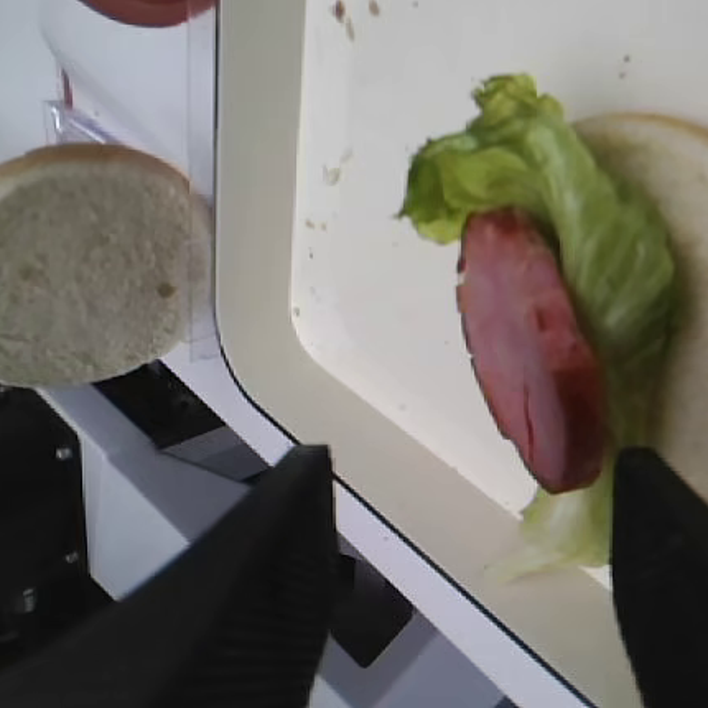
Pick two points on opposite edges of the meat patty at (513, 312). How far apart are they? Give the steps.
Actual size: about 5.9 cm
Opposite edges: (474, 218), (586, 485)
Apparent size = sqrt((586 - 474)^2 + (485 - 218)^2) = 290 px
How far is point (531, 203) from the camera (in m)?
0.16
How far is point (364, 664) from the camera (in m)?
0.47
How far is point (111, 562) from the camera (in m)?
0.43
